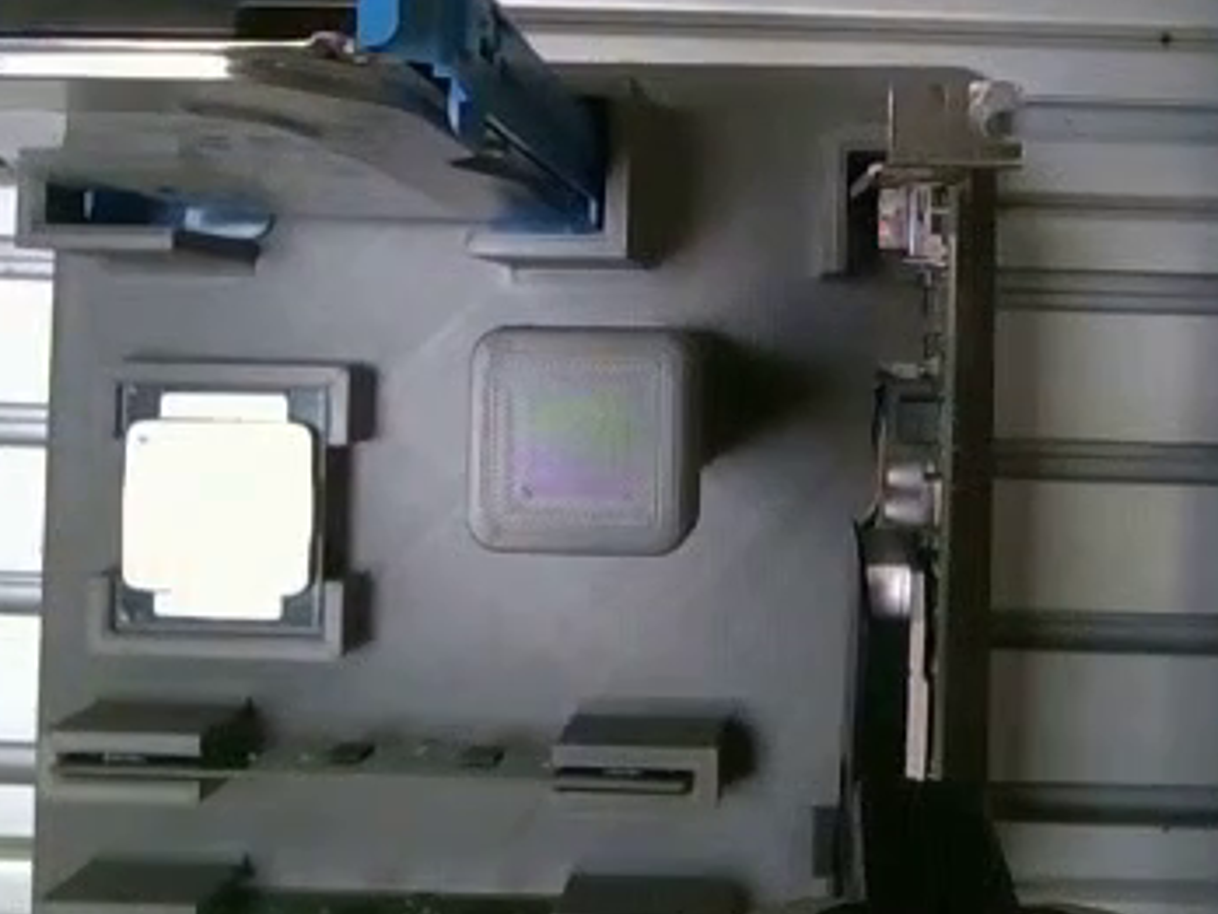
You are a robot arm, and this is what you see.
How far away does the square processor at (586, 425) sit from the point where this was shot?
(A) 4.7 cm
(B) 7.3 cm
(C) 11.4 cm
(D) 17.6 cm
D
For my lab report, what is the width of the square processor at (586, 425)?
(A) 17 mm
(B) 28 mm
B
